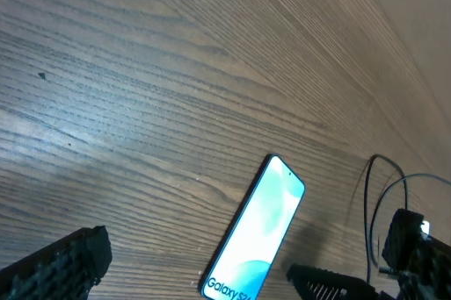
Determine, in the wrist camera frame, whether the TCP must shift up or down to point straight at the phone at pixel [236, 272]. Down
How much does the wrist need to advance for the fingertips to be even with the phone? About 12.5 centimetres
